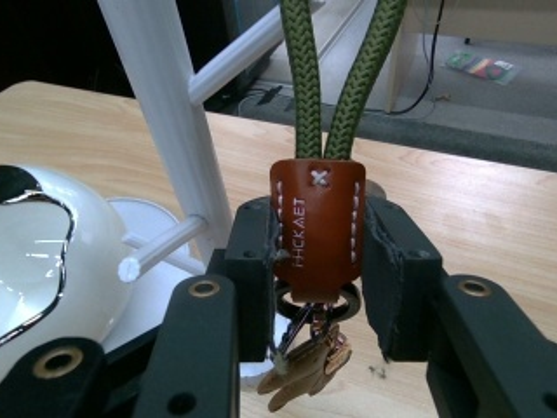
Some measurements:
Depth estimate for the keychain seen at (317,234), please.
It's about 8.7 cm away.

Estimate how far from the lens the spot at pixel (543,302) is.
I'd estimate 25.5 cm.

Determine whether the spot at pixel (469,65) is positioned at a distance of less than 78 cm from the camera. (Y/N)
N

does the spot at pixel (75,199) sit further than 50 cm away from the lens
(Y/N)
N

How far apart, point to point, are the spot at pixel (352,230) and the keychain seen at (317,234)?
About 0.8 cm apart.

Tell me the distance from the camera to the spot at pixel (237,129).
About 43.3 cm from the camera.

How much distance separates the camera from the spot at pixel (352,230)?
About 8.8 cm.

